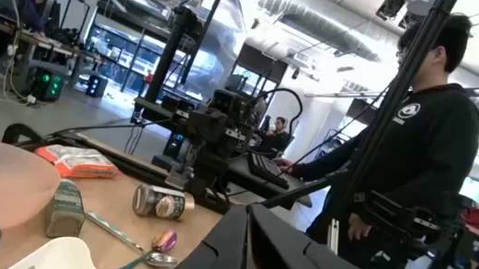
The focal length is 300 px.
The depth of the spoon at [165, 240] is 19.1 inches.
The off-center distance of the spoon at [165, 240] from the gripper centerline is 3.8 inches left.
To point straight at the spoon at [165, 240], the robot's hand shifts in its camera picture down.
